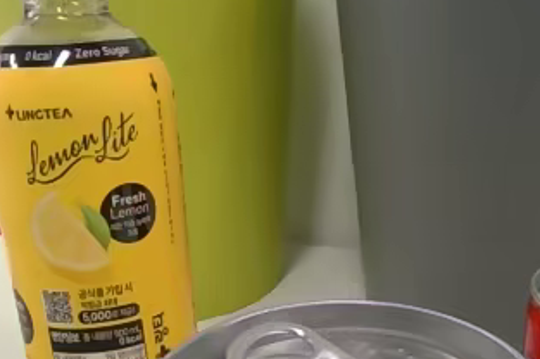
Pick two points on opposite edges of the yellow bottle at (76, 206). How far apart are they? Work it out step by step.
True size: about 6.0 cm
Opposite edges: (1, 221), (182, 186)
Apparent size = sqrt((182 - 1)^2 + (221 - 186)^2) = 184 px
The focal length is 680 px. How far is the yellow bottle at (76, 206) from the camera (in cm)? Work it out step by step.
Depth = focal length * true size / apparent size = 680 * 6.0 / 184 = 22.2 cm
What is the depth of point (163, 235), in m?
0.230
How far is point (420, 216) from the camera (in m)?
0.328
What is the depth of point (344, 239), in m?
0.527
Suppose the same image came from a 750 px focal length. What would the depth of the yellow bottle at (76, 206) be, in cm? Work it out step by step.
Depth = focal length * true size / apparent size = 750 * 6.0 / 184 = 24.5 cm
